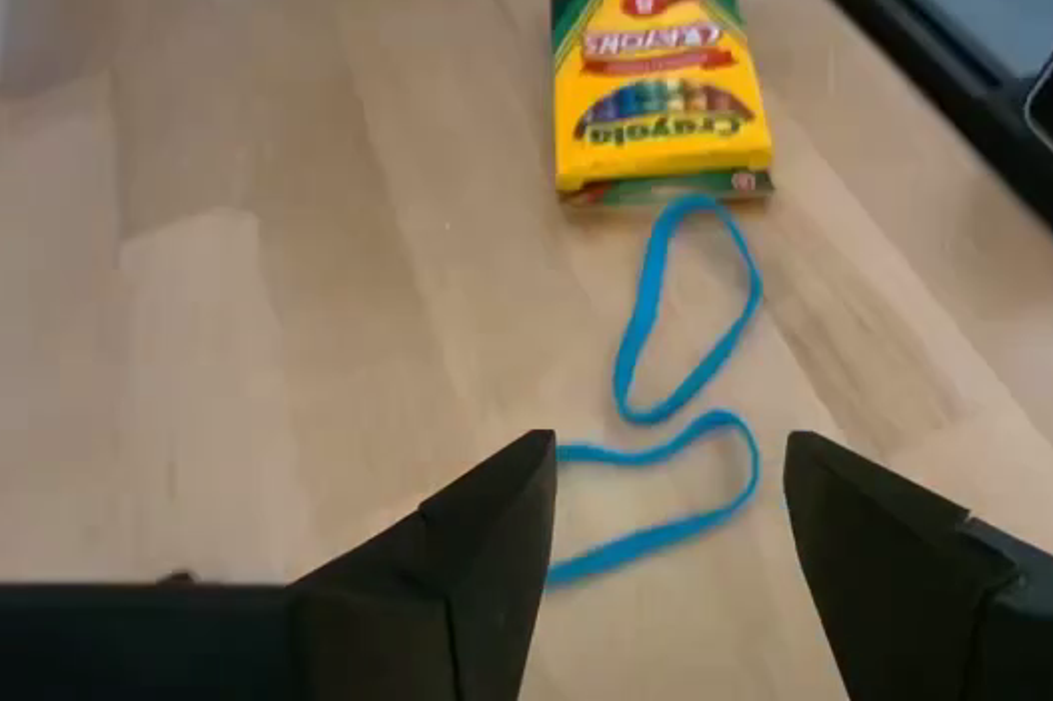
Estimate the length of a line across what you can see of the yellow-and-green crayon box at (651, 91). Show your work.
Real size ~ 7.2 cm
Endpoints: (551, 93), (759, 89)
Size in pixels = sqrt((759 - 551)**2 + (93 - 89)**2) = 208 px
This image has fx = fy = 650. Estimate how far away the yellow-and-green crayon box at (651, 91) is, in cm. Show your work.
Distance from the camera = focal length * real size / size in pixels = 650 * 7.2 / 208 = 22.5 cm
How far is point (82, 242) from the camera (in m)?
0.228
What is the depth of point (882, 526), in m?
0.075
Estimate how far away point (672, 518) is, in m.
0.167
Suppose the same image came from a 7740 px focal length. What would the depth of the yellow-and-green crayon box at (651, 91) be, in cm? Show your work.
Distance from the camera = focal length * real size / size in pixels = 7740 * 7.2 / 208 = 267.9 cm
